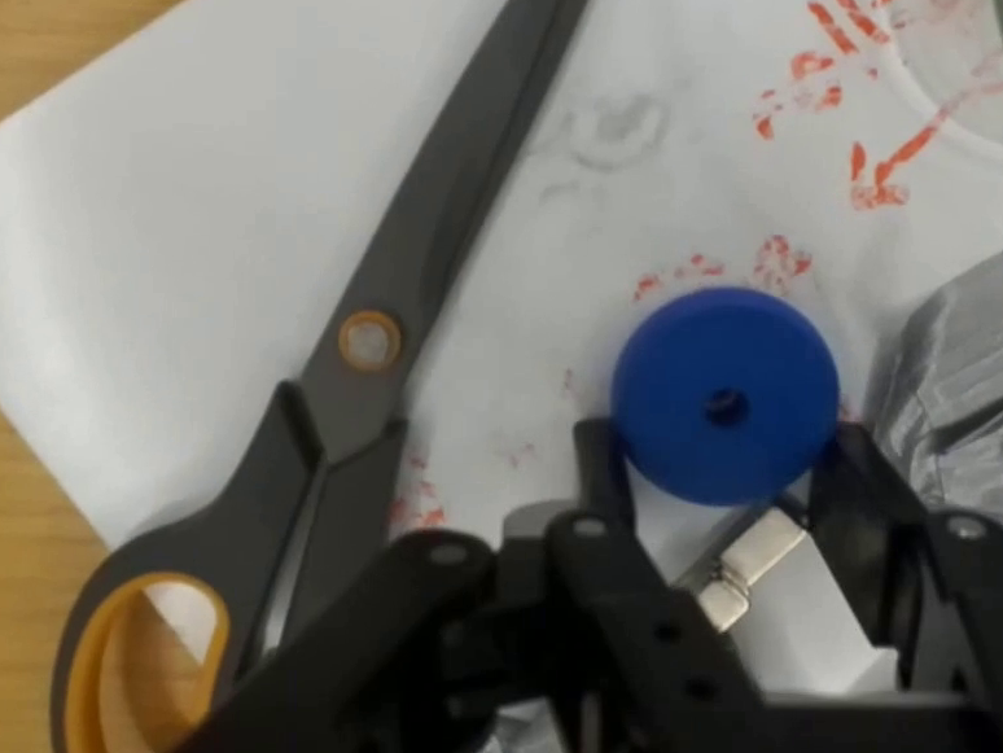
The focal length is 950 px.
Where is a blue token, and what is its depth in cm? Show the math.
Pixel: (723, 349)
Edge pixels: (611, 396), (839, 396)
Apparent size = 839 - 611 = 228 px
Physical size ≈ 3.7 cm
Distance from the camera = focal length · physical size / apparent size = 950 · 3.7 / 228 = 15.4 cm
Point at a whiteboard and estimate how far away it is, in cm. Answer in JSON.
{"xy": [106, 219], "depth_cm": 16.0}
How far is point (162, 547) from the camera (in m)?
0.168
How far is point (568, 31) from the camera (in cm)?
14.8
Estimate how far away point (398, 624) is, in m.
0.105
